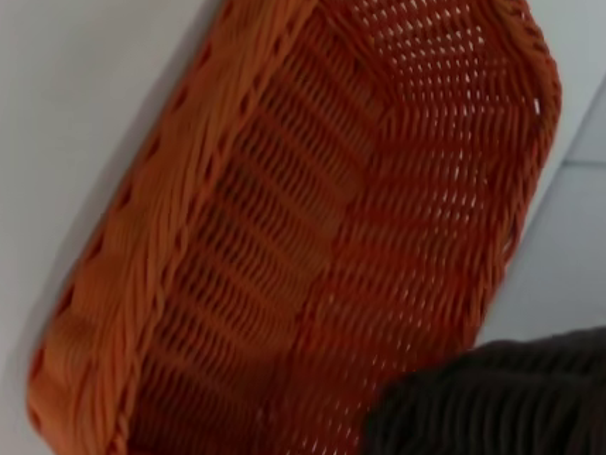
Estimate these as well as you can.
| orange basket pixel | 324,250 |
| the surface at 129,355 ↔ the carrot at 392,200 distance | Not in frame. |
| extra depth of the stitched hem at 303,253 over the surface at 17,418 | Not in this picture. |
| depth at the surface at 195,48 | 37 centimeters. |
